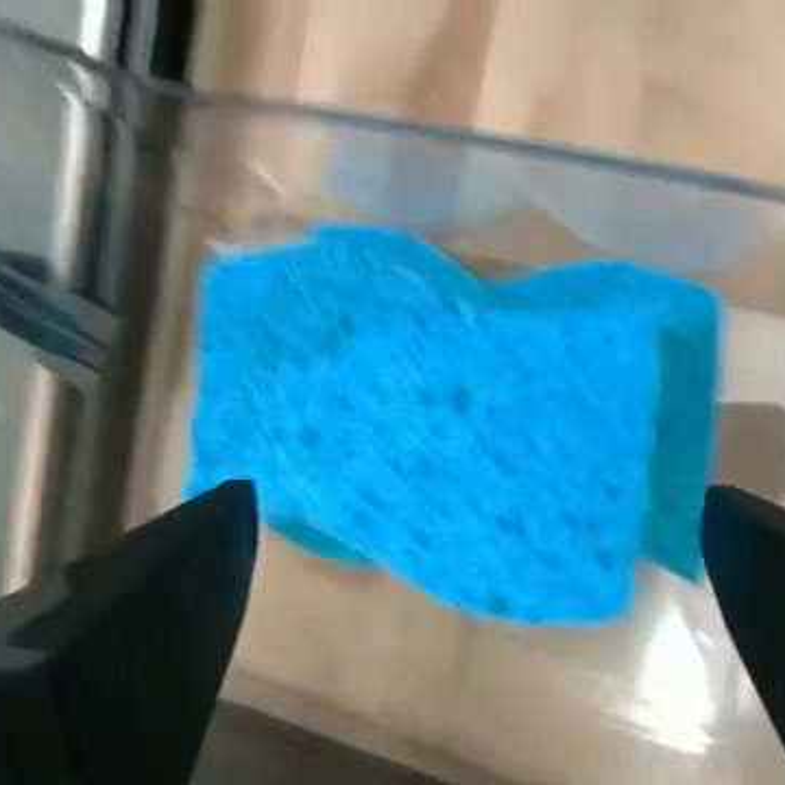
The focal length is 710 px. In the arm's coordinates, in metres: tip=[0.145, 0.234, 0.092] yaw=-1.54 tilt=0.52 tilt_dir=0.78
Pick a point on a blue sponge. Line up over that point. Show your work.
Blue sponge: pixel (448, 415)
Spot straight below the gripper: (554, 492)
Gap right in the image: about -0.022 m
Gap up in the image: about 0.017 m
Image right, in the arm's axes = (cos(yaw), sin(yaw)) = (cos(-1.54), sin(-1.54)) = (0.031, -1.000)
Image up, in the arm's axes = (-sin(yaw), cos(yaw)) = (1.000, 0.031)
Move = gap right * image right + gap up * image up = -0.022 * (0.031, -1.000) + 0.017 * (1.000, 0.031) = (0.016, 0.023) m
Goal = tip + move = (0.145, 0.234) + (0.016, 0.023) = (0.161, 0.257) m
Distance to move = sqrt(0.016^2 + 0.023^2) = 0.028 m
Lined up already (within 0.02 m)? 0.028 >= 0.02, so no
